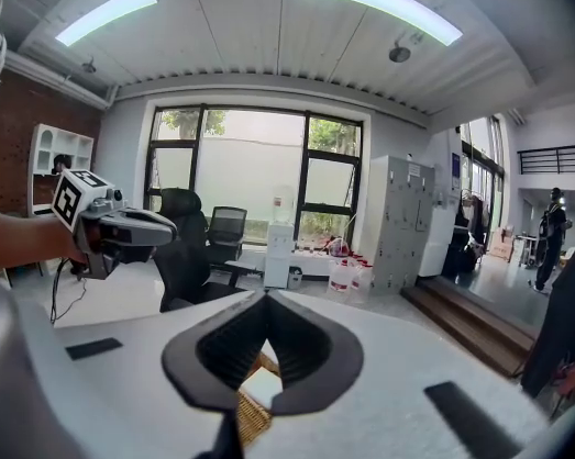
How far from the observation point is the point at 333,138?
2.48 m

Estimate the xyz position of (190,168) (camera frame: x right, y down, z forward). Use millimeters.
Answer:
(-1534, -960, 2260)

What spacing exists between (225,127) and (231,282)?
2.36 m

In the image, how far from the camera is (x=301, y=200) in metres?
2.54

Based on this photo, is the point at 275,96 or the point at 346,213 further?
the point at 346,213

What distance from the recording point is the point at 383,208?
1962 mm

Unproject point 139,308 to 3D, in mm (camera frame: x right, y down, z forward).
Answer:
(-1500, 872, 1267)

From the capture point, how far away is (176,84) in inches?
63.14

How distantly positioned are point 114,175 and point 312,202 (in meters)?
3.45

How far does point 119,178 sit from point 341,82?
3865 mm

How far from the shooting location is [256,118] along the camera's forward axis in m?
2.28

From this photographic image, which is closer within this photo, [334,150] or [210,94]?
[210,94]

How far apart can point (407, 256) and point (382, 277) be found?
469 millimetres

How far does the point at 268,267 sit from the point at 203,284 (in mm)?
997

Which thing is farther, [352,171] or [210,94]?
[352,171]

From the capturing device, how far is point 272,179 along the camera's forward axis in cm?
248.5

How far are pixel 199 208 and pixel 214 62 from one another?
2.11 meters

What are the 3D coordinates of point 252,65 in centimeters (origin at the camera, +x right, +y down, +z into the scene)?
(-40.6, -216.5, 155.4)

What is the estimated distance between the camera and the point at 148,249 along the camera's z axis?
20.5cm

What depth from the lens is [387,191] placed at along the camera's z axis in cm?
190.8

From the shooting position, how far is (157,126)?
6.782 feet
